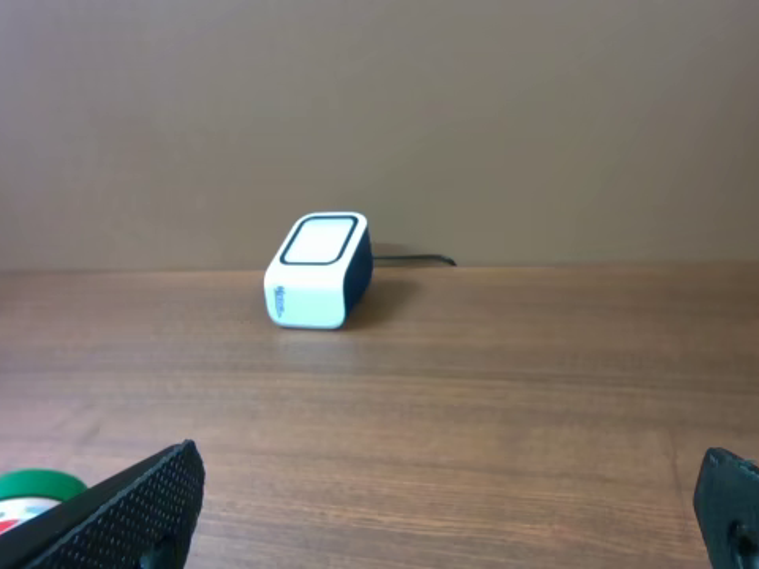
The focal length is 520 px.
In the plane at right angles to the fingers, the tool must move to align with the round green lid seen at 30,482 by 228 mm to the left and 142 mm down.
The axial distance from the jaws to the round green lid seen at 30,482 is 132 mm.
